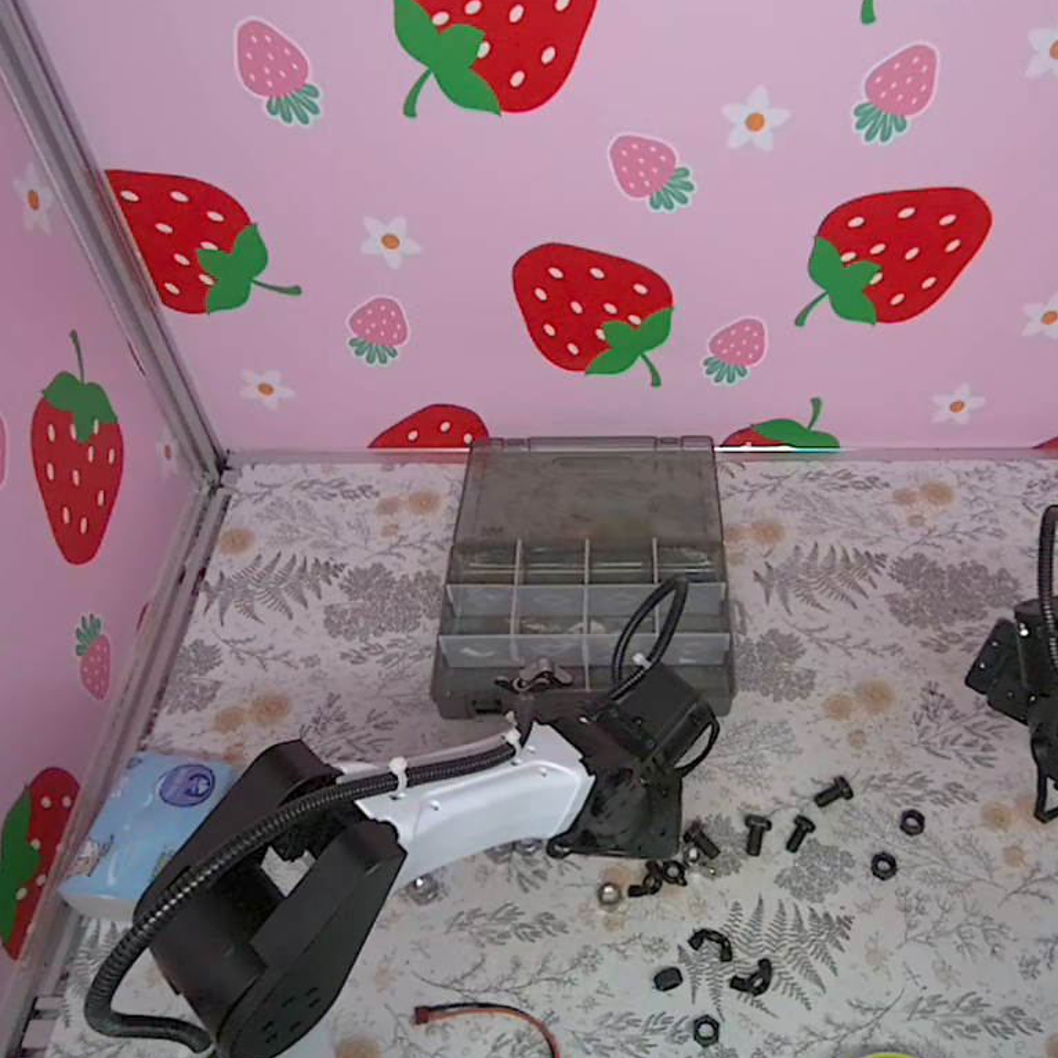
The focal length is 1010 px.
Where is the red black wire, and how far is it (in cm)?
(420, 1014), 83.3 cm
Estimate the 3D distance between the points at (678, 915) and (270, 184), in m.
0.795
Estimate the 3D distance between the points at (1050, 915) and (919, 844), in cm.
12.2
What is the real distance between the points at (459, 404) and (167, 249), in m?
0.348
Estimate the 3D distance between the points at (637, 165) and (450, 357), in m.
0.321
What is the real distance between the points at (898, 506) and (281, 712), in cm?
72.5
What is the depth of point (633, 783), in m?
0.682
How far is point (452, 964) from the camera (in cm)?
85.6
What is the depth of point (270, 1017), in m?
0.459
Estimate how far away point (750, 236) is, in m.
1.056
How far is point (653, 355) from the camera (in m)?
1.162
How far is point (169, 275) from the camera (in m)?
1.073
